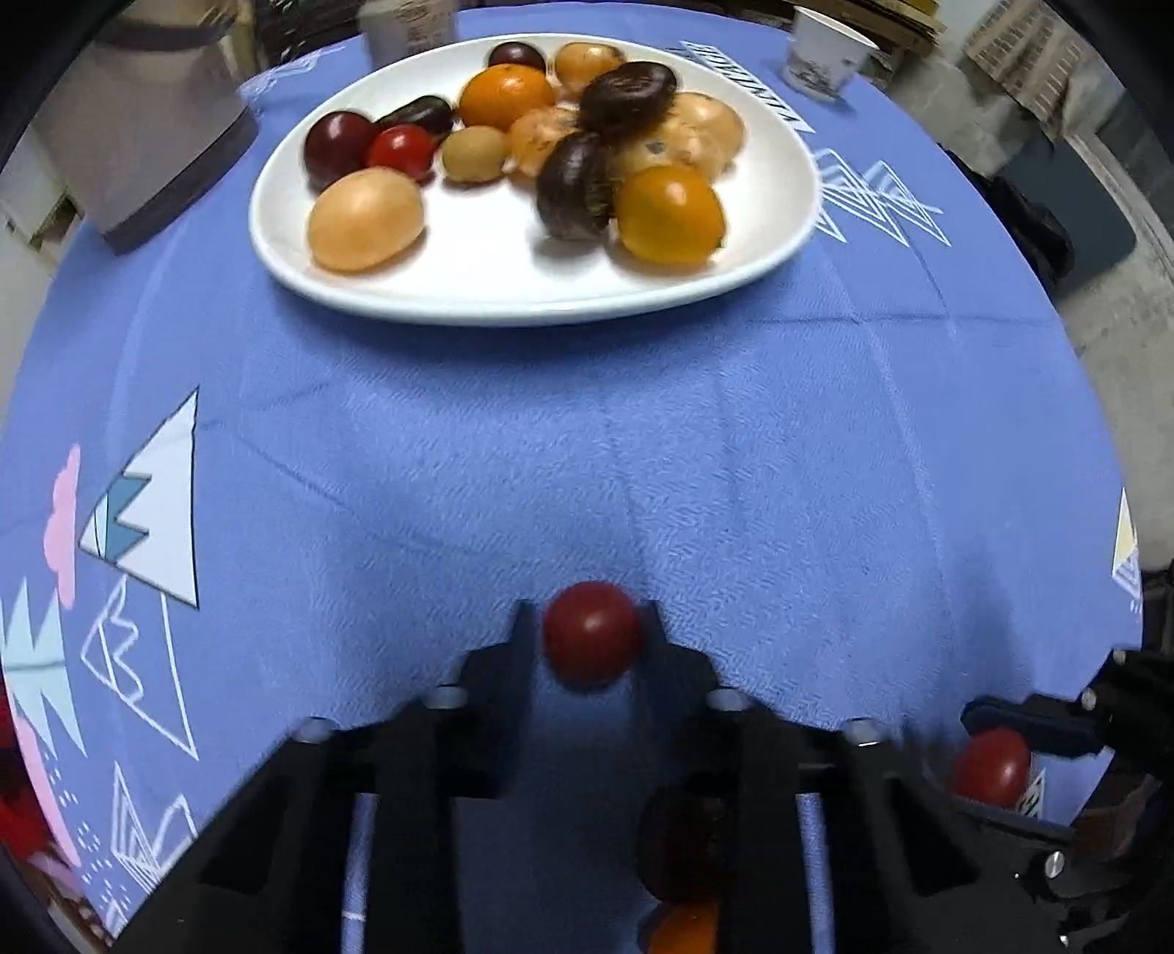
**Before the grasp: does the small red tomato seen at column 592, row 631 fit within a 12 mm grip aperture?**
no

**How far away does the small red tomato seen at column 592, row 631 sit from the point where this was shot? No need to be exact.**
11 cm

